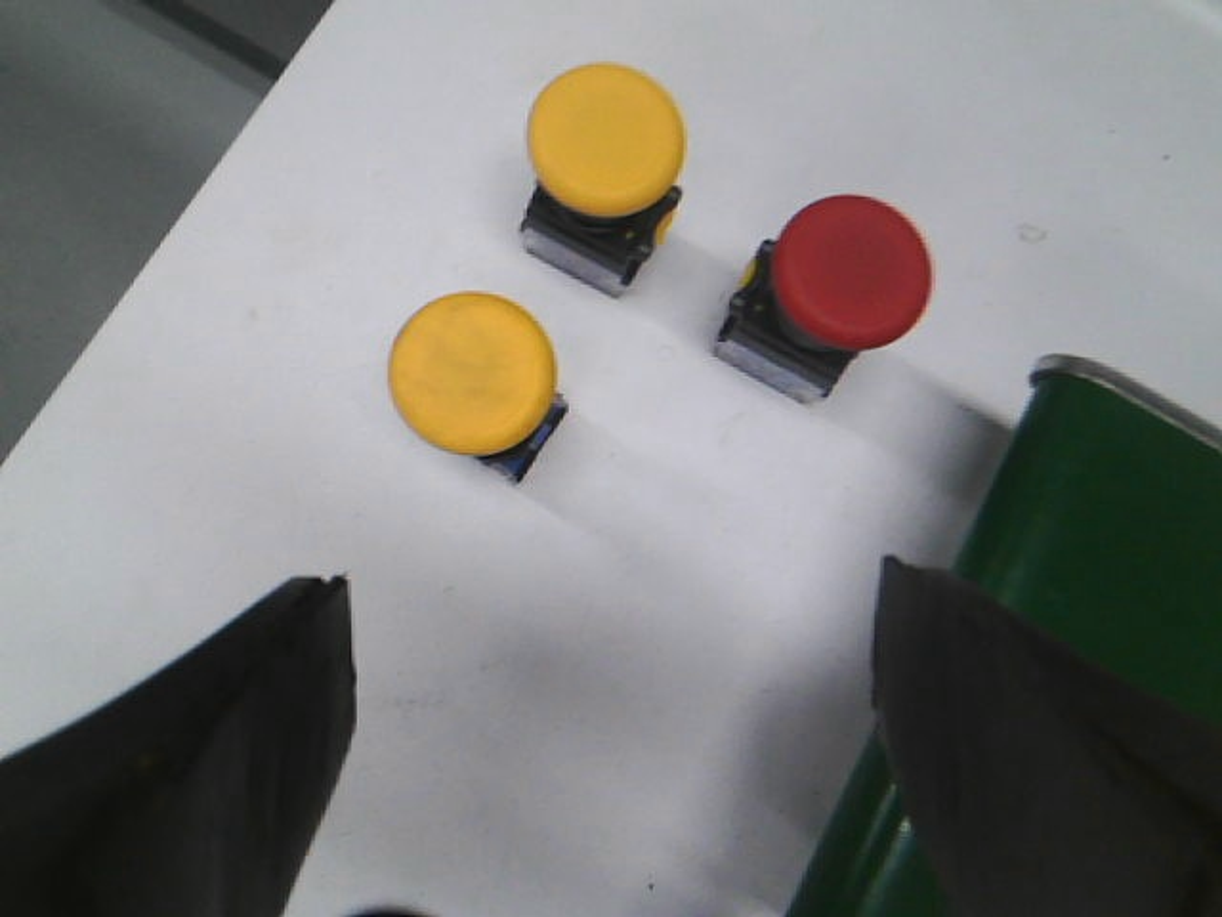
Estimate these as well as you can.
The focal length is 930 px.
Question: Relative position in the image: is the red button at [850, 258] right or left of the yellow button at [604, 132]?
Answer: Right.

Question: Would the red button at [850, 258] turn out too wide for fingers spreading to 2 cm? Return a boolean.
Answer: True

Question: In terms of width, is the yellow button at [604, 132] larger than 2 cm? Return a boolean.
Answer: True

